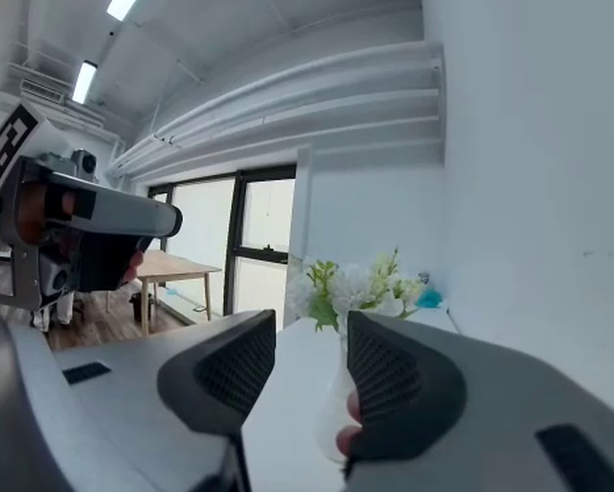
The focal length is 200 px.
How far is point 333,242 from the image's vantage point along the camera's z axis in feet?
4.01

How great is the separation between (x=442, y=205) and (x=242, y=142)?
1583 mm

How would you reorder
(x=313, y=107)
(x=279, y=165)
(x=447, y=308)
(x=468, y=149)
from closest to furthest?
(x=468, y=149), (x=447, y=308), (x=313, y=107), (x=279, y=165)

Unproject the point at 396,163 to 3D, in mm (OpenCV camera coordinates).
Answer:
(522, -467, 1019)

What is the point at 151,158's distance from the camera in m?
1.98

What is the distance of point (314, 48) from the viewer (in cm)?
108.5

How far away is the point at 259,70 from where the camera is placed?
131.6 centimetres

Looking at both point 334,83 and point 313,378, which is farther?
point 334,83

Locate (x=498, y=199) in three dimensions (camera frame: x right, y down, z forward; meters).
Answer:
(0.480, -0.098, 0.364)

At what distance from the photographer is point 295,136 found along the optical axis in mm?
1295

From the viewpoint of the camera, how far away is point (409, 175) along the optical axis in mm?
992

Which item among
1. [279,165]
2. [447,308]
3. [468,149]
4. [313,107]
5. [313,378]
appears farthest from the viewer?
[279,165]

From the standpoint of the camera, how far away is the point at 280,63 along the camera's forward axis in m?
1.22

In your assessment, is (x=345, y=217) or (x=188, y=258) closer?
(x=345, y=217)

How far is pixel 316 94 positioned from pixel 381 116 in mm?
435

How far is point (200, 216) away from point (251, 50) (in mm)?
1861

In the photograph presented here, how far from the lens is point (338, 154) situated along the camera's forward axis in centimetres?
116.8

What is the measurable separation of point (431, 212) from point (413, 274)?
35.8cm

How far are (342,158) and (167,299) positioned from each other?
244.3 centimetres

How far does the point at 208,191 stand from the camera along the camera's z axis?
202.6 cm

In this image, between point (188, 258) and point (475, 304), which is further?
point (188, 258)

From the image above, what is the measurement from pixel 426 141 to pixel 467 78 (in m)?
0.55

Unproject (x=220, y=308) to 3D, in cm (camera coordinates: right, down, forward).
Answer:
(-88.6, 65.7, 195.4)
